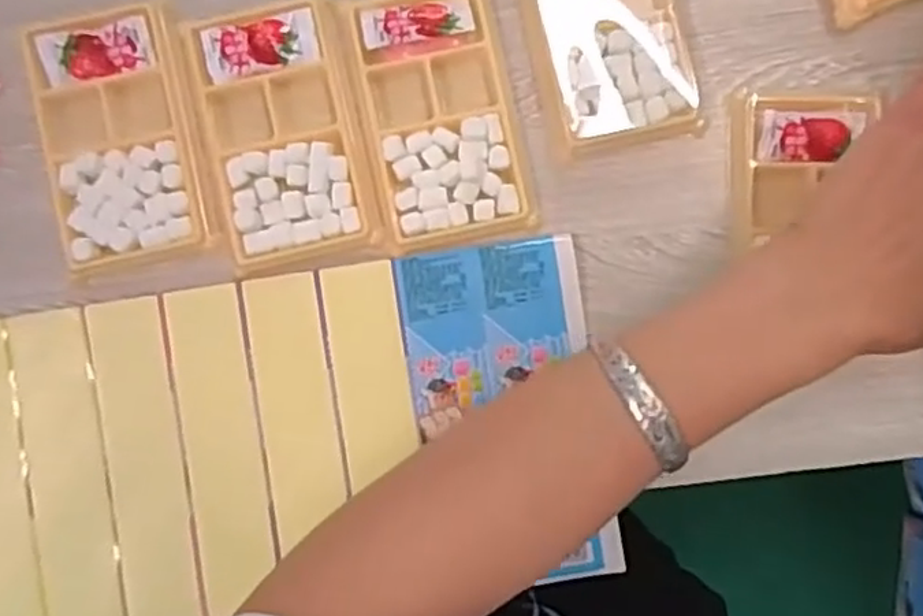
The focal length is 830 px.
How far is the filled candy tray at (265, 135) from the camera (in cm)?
42.2
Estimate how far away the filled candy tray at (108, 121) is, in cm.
42.2
